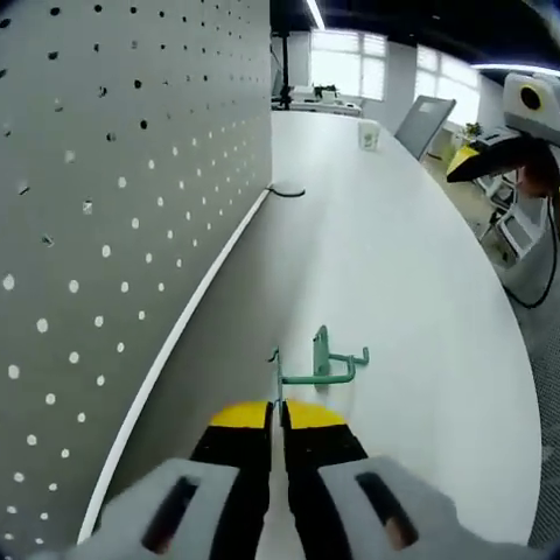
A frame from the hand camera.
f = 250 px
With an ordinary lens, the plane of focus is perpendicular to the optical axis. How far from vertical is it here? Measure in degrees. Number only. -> 44
